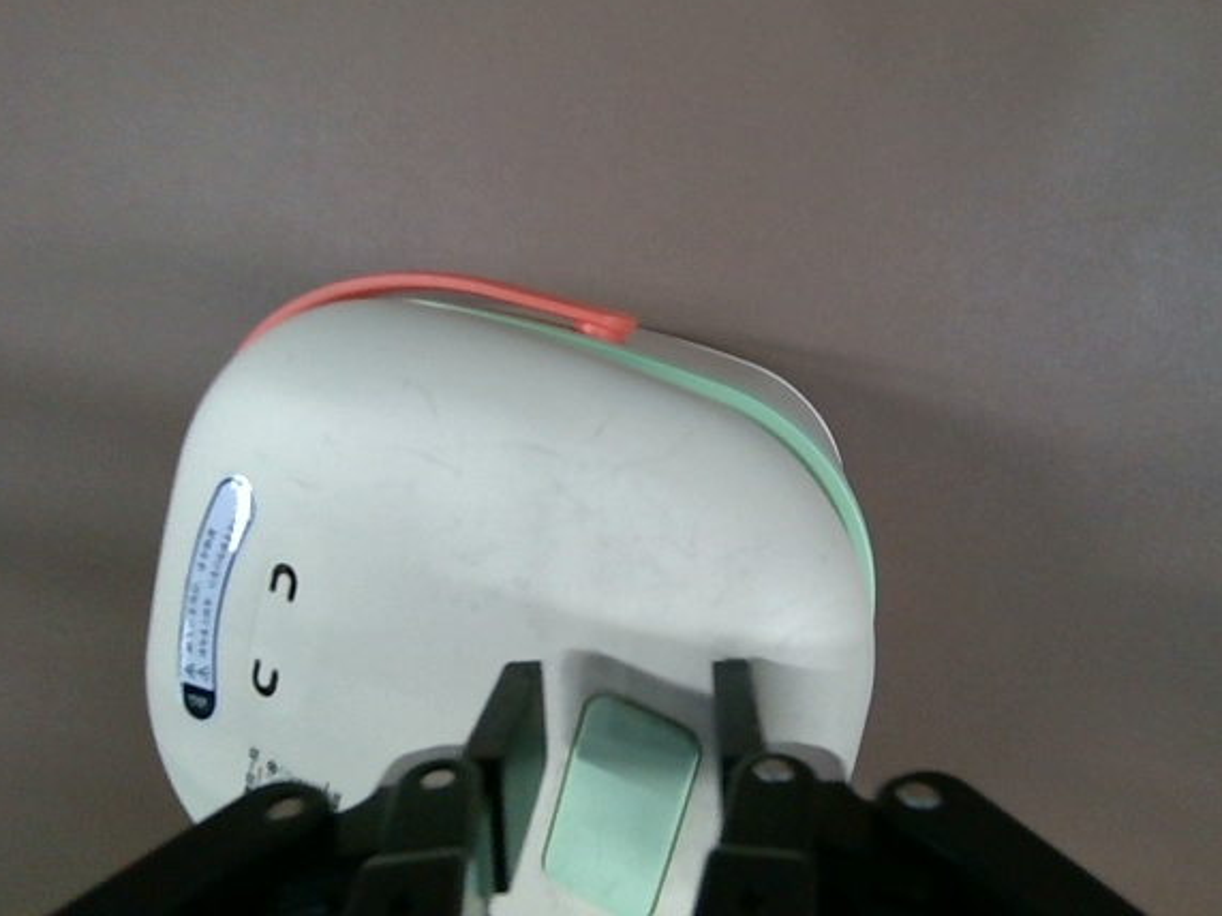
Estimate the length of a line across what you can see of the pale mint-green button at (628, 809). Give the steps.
Real span ~ 2.9 cm
Edges: (561, 789), (682, 825)
Span in the image = sqrt((682 - 561)**2 + (825 - 789)**2) = 126 px
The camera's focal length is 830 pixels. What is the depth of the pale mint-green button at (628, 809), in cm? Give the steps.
Distance from the camera = focal length * real span / span in the image = 830 * 2.9 / 126 = 19.1 cm
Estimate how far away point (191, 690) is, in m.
0.21
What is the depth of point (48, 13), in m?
0.39
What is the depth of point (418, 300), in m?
0.22
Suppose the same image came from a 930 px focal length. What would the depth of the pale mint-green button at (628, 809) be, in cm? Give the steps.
Distance from the camera = focal length * real span / span in the image = 930 * 2.9 / 126 = 21.4 cm
